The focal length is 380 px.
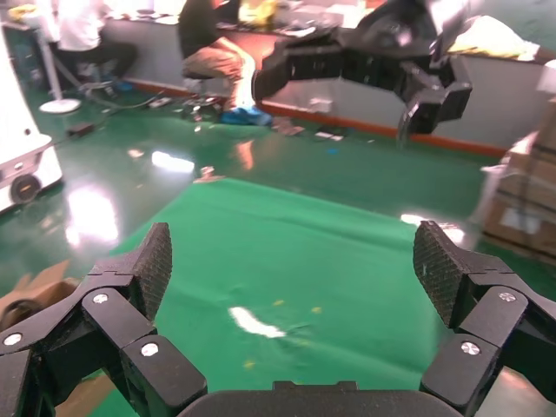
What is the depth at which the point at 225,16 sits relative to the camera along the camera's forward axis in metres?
3.613

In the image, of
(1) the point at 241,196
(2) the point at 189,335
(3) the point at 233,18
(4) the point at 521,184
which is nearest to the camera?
(2) the point at 189,335

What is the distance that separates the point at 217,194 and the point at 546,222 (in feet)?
5.437

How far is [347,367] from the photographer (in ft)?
1.807

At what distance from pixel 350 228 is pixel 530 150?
1.334 metres

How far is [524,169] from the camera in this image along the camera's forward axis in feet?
5.750

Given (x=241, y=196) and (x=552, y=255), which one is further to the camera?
(x=552, y=255)

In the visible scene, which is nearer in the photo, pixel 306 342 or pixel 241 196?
pixel 306 342

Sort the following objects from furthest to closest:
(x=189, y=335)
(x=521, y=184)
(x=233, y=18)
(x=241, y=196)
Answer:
(x=233, y=18) → (x=521, y=184) → (x=241, y=196) → (x=189, y=335)

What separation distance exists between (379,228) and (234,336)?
0.422 metres

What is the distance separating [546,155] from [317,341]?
162.0cm

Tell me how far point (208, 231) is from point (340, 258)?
0.278m

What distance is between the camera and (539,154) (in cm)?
168.8

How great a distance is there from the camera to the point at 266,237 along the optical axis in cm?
79.2

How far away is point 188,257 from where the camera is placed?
726mm

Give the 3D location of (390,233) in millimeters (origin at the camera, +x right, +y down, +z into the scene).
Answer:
(246, 54, 833)

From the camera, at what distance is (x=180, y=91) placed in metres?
4.169

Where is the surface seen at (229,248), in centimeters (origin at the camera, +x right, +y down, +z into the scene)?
(-9.7, 7.9, 75.7)

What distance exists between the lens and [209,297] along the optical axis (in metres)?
0.647

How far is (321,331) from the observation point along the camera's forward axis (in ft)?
1.972

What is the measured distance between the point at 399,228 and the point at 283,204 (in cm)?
26.8

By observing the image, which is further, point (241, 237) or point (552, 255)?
point (552, 255)

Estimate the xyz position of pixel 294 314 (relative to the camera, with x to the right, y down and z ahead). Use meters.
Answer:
(0.028, 0.177, 0.627)
